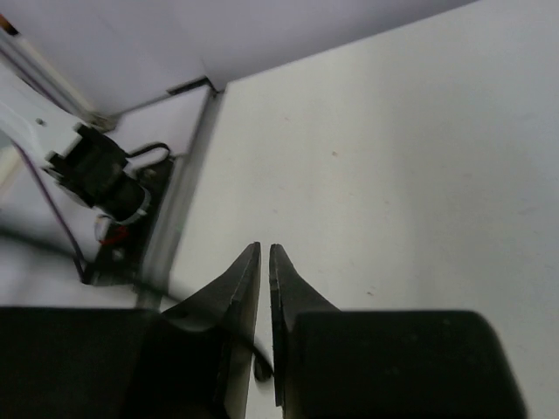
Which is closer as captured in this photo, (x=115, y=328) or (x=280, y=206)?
(x=115, y=328)

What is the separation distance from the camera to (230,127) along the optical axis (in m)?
0.566

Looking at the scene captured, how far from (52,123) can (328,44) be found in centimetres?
45.7

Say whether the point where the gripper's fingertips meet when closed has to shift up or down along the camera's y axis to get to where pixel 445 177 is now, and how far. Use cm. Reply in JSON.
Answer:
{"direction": "up", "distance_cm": 5.5}

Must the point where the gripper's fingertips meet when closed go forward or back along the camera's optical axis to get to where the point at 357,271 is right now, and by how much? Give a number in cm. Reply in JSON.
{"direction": "forward", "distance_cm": 18.1}

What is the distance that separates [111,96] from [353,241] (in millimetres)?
650

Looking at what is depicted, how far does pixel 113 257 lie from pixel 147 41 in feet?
1.356

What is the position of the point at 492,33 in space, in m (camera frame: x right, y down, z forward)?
(0.281, -0.240, 0.448)

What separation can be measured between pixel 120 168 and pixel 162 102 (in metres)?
0.325

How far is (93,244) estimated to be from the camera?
1.731 ft

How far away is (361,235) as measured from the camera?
352 mm

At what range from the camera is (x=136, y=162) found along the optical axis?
62.0 cm

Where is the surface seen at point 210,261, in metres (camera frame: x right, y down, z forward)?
(-0.083, 0.056, 0.412)

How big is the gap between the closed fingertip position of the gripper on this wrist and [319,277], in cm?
20.5

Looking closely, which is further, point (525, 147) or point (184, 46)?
point (184, 46)

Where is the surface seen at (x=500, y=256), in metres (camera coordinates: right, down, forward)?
(0.187, 0.035, 0.287)

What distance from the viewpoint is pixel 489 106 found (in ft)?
1.251

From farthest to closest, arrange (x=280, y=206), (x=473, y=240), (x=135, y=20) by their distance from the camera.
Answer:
(x=135, y=20), (x=280, y=206), (x=473, y=240)

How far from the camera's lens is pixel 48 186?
716mm

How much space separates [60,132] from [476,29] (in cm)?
55.1

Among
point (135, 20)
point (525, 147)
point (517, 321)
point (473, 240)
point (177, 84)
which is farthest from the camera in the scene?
point (177, 84)

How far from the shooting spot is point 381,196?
1.210 ft

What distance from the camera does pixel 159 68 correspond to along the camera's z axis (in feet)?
2.222

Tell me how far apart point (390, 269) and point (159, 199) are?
1.165 ft

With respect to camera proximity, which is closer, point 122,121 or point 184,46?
point 184,46

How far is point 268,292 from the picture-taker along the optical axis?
35.6 cm

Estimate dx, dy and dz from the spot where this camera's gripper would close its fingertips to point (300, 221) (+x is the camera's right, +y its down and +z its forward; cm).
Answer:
(3.0, -0.9, 24.4)
